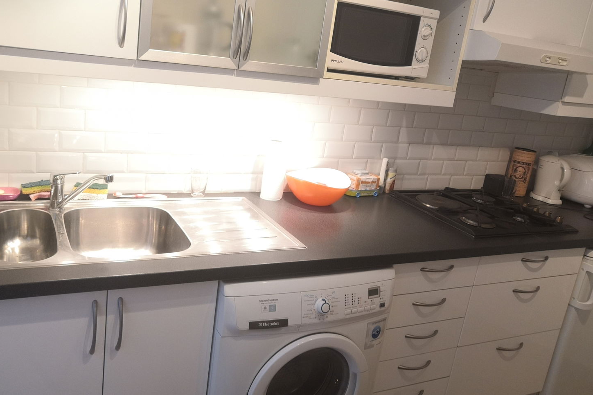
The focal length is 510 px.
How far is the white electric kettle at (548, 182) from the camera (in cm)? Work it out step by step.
Endpoints: (557, 154), (544, 203)
Real span: about 24.7 cm
Apparent span = sqrt((557 - 544)^2 + (203 - 154)^2) = 51 px
Distance from the camera = focal length * real span / apparent span = 510 * 24.7 / 51 = 247.0 cm
